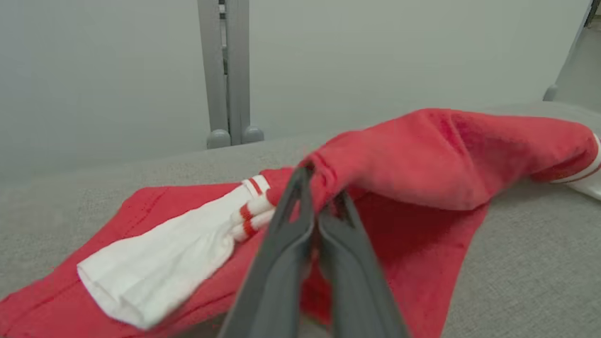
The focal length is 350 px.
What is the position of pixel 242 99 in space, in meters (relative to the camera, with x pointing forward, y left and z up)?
(0.628, 0.104, 0.127)

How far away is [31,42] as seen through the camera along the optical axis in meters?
0.450

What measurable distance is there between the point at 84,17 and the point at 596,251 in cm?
61.3

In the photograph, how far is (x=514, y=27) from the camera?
0.804 metres

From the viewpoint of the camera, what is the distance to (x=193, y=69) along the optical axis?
55.9 centimetres

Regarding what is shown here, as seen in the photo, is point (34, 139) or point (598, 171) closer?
point (598, 171)

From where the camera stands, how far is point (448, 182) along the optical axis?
200mm

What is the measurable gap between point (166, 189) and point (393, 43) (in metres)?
0.581

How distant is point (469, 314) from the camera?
0.193 m

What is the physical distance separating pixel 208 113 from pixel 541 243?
0.522 metres

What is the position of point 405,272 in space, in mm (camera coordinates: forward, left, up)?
(214, -65, -64)

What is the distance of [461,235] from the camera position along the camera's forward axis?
9.50 inches

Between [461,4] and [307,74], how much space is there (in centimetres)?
37.0

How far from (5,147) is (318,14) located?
21.16 inches

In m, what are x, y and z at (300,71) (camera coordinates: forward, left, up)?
(0.640, -0.001, 0.183)

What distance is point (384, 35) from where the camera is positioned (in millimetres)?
671

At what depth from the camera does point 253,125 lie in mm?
666

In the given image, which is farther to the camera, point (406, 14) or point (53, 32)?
point (406, 14)

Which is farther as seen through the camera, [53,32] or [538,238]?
[53,32]

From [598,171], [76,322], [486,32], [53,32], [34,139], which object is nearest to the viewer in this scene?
[76,322]

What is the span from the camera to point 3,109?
476mm

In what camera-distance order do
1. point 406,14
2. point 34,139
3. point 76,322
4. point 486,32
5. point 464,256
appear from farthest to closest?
point 486,32
point 406,14
point 34,139
point 464,256
point 76,322

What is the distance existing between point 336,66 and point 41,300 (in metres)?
0.594
